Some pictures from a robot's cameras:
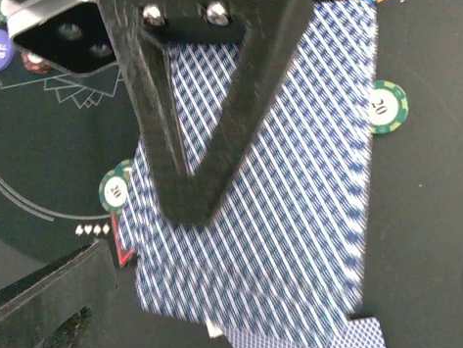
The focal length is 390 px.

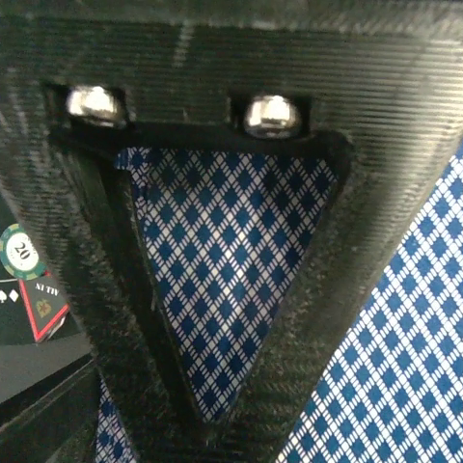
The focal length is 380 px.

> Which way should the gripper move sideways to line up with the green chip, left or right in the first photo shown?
right
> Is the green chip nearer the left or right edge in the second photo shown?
left
